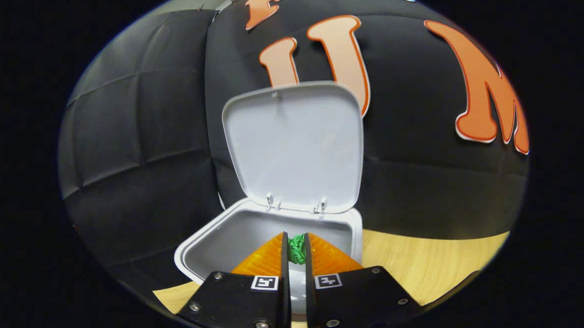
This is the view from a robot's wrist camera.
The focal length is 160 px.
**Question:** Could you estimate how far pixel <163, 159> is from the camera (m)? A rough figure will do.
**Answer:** Approx. 0.43 meters

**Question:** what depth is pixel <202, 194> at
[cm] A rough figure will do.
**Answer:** Approx. 45 centimeters

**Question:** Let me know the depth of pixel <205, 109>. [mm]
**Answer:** Approx. 341 millimeters

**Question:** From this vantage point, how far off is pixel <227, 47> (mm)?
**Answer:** Approx. 284 millimeters

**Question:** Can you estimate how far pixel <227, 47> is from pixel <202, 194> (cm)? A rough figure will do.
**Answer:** Approx. 50 centimeters

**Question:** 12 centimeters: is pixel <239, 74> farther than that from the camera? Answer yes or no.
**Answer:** Yes

